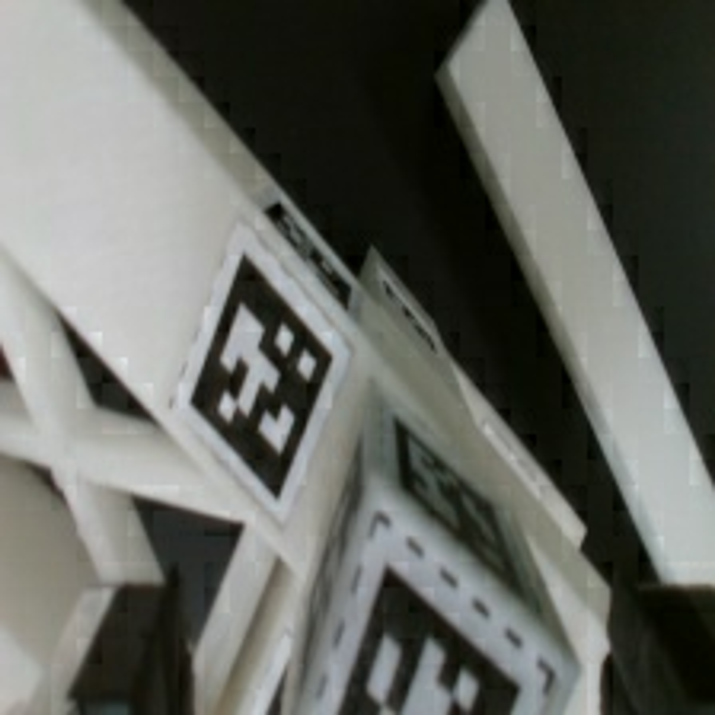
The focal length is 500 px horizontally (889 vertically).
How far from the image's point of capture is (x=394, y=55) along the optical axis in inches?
7.21

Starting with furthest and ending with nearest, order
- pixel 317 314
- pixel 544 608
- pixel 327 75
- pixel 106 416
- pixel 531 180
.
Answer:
pixel 327 75 > pixel 531 180 > pixel 106 416 > pixel 317 314 > pixel 544 608

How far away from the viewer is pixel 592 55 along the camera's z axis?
0.18 meters

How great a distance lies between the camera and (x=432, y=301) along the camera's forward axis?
0.637 feet

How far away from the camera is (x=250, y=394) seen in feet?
0.31

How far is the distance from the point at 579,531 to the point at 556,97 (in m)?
0.09

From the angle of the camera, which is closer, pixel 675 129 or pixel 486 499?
pixel 486 499

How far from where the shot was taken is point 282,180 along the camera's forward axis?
0.19 meters

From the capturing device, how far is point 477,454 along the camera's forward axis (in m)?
0.10

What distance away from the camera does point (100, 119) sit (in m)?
0.09

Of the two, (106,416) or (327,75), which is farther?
(327,75)

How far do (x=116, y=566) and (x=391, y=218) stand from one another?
11.7 cm

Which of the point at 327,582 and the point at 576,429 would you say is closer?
the point at 327,582

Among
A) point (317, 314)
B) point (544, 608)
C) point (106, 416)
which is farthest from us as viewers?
point (106, 416)

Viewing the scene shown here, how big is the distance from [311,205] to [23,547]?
11.0 cm

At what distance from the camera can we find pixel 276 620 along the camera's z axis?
0.10 m

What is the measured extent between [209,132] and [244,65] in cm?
9.4

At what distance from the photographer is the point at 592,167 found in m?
0.19

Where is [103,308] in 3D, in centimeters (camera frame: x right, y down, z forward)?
(-4.7, -0.5, 9.2)

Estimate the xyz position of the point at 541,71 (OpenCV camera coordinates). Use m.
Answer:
(0.065, -0.057, 0.184)

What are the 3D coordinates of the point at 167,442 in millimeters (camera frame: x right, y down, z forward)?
(-42, 11, 109)

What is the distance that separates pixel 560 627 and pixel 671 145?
0.16 m

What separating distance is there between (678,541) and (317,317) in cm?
15.1
